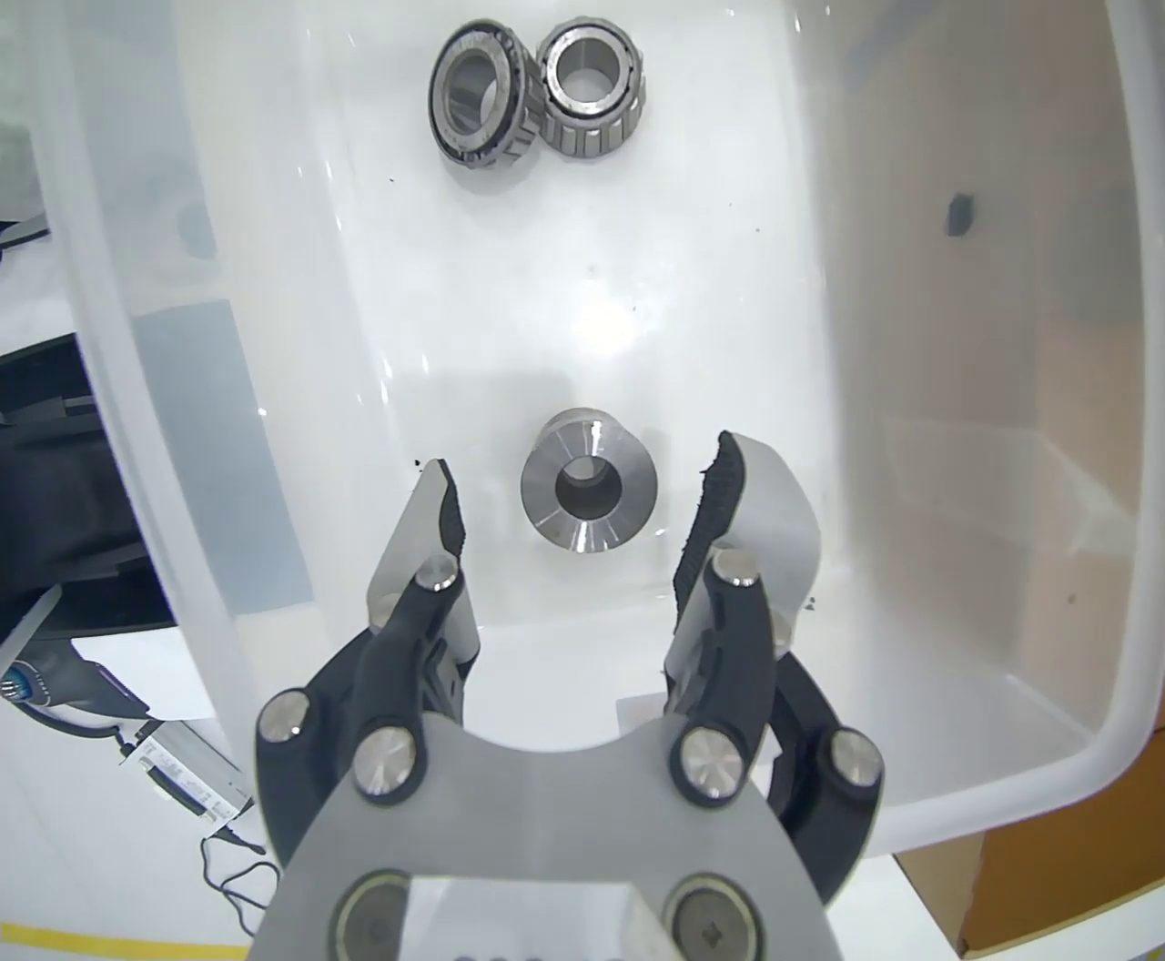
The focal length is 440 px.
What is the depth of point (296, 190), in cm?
14.8
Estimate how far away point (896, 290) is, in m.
0.13
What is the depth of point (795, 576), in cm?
8.7
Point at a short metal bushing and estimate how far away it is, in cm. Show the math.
Position in the image: (588, 492)
Edge pixels: (535, 439), (639, 530)
Apparent span = sqrt((639 - 535)**2 + (530 - 439)**2) = 138 px
Actual span ~ 3.8 cm
Depth = focal length * actual span / apparent span = 440 * 3.8 / 138 = 12.1 cm
